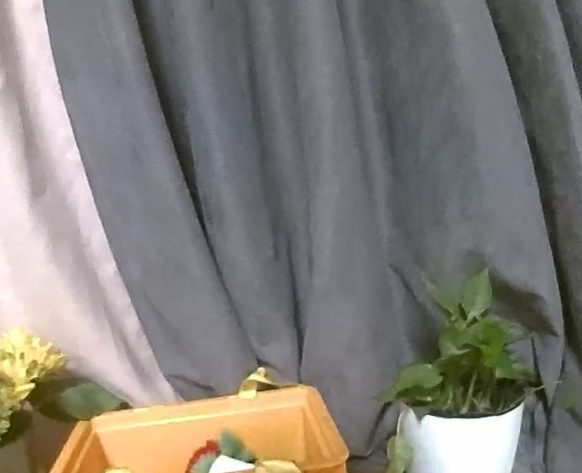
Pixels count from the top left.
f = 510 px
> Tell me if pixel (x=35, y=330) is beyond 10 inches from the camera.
yes
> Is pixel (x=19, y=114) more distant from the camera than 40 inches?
no
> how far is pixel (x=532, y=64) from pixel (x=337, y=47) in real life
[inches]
8.1 inches
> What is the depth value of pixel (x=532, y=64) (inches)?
18.7 inches
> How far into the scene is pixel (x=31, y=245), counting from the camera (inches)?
21.6 inches
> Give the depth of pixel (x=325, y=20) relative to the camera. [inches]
20.1 inches
